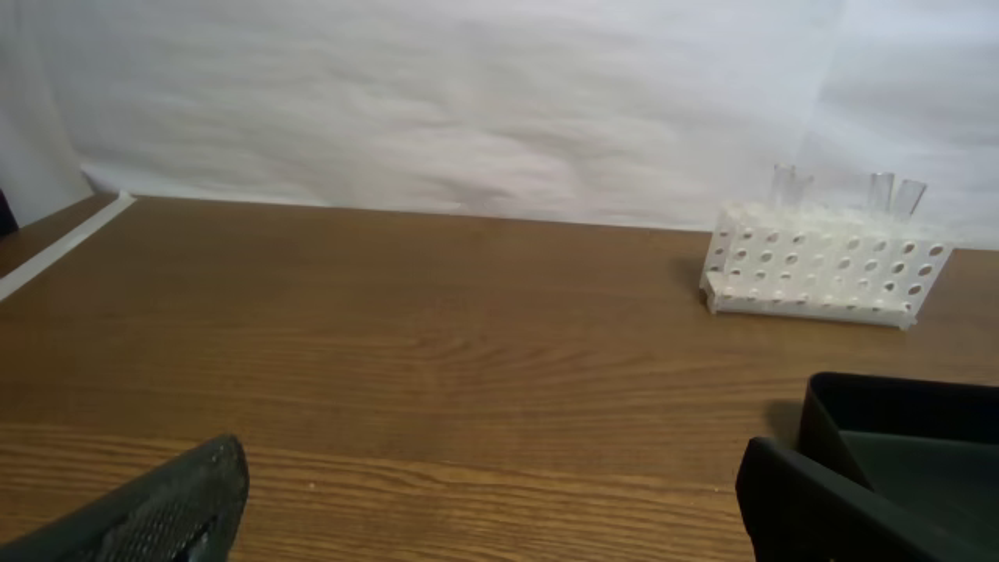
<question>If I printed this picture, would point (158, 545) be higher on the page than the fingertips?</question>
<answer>No</answer>
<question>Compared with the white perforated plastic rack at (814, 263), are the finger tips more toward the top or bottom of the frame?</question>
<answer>Bottom</answer>
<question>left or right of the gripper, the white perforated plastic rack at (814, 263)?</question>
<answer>Right</answer>
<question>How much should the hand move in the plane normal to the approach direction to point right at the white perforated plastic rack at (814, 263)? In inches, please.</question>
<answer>10.7 in to the right, 4.1 in down</answer>
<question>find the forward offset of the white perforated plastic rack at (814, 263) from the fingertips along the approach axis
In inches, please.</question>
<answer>13.1 in</answer>
